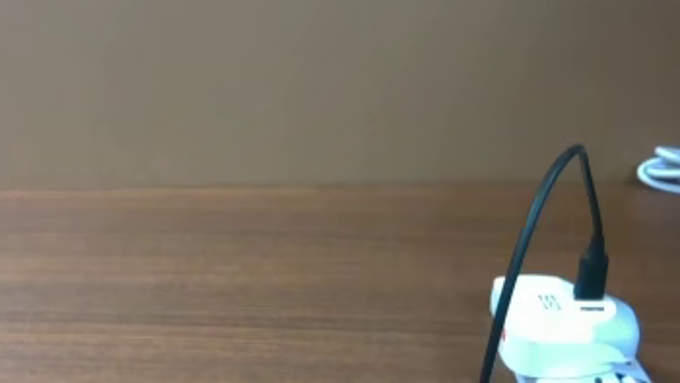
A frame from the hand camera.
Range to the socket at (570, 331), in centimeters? 34.0 centimeters.
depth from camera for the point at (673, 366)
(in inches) 15.7 inches.
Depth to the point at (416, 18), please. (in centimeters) 58.5 centimeters.
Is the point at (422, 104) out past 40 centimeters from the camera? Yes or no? Yes.
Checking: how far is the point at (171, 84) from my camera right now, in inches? 23.5 inches.
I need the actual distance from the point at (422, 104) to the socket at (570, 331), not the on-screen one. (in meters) 0.324 meters.
